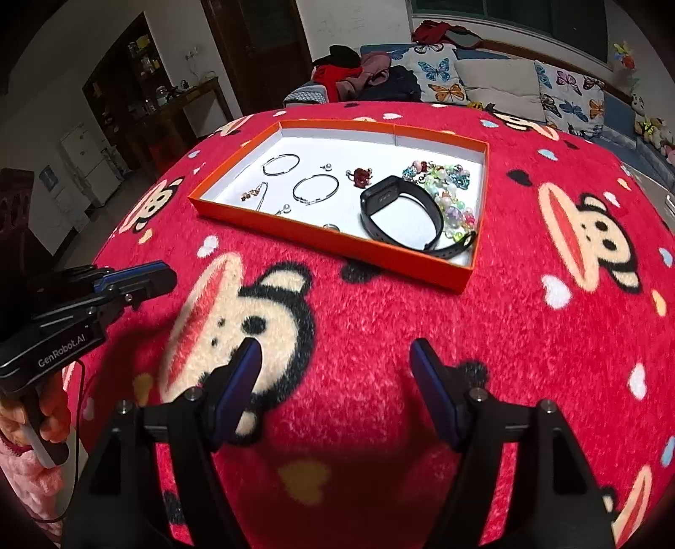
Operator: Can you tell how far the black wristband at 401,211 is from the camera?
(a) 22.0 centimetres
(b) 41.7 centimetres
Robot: a
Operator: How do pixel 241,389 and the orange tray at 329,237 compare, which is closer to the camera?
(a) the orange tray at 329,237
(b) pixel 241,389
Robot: b
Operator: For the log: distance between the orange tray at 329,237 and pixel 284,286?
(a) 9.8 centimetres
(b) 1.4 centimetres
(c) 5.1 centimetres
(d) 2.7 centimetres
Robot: c
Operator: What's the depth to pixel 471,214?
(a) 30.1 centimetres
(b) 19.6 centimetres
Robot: b
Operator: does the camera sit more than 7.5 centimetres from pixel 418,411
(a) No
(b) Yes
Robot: b
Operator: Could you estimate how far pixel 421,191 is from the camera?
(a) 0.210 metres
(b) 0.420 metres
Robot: a
